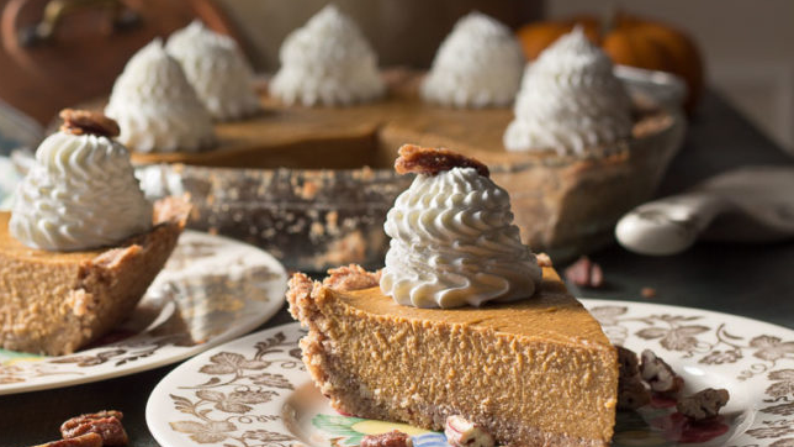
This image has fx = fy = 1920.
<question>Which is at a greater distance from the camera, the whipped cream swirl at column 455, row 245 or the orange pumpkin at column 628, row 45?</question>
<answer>the orange pumpkin</answer>
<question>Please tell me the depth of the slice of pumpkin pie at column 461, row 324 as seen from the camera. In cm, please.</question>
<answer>59.8 cm</answer>
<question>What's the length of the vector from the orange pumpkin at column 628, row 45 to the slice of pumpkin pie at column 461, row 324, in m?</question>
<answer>0.546 m</answer>
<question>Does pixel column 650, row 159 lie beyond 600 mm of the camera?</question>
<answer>yes</answer>
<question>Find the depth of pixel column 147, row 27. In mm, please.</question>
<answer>1057 mm</answer>
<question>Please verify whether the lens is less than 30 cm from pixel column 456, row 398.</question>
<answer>no</answer>
